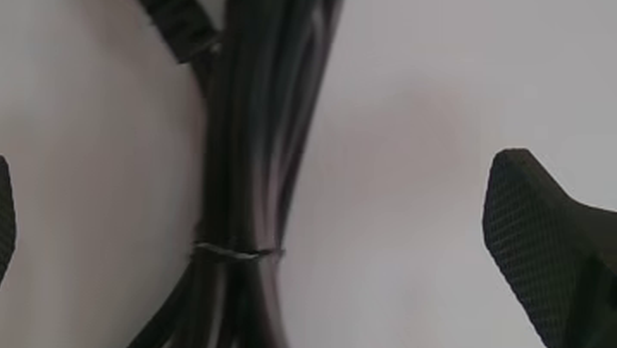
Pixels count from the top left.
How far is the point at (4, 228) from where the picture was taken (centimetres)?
13.5 cm

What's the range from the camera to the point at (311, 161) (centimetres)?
18.2 cm

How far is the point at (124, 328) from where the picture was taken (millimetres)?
170 mm

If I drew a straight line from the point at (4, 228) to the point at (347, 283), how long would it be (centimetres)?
8.5 cm

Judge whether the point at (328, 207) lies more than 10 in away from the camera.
No

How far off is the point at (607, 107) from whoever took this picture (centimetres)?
20.7 cm

